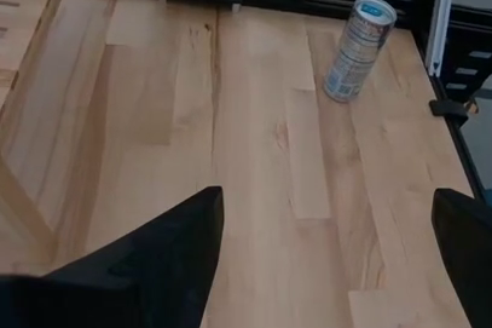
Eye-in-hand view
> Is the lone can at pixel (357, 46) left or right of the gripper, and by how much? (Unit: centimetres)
5.4 cm to the right
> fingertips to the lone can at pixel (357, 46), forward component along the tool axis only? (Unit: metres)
0.385 m
